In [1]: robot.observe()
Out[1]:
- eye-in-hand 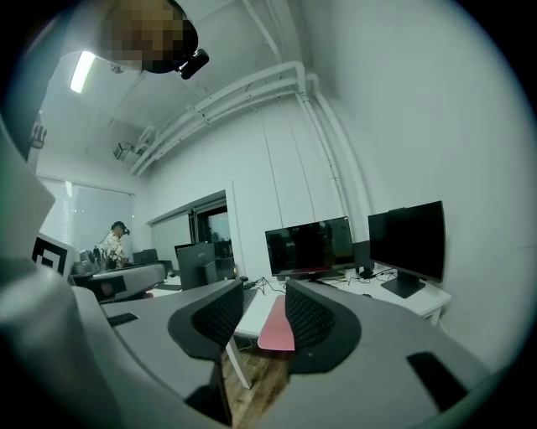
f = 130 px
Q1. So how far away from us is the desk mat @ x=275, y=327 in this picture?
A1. 1.6 feet

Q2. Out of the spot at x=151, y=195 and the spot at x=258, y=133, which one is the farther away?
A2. the spot at x=151, y=195

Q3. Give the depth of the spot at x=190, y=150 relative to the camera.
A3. 5.8 feet

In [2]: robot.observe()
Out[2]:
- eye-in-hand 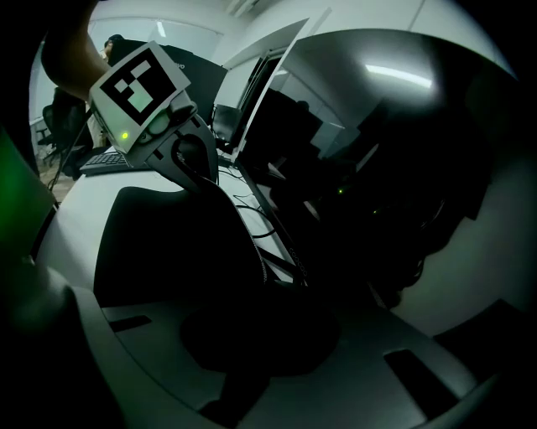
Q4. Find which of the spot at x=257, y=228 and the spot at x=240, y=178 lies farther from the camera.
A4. the spot at x=240, y=178

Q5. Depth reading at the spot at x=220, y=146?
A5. 2.1 feet

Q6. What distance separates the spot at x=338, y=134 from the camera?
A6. 0.4 feet

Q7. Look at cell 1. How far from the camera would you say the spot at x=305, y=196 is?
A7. 3.8 feet

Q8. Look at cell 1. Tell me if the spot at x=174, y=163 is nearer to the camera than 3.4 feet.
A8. no

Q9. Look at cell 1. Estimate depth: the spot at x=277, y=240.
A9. 3.2 feet

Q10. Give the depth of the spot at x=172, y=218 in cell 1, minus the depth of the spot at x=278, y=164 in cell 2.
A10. 5.7 feet

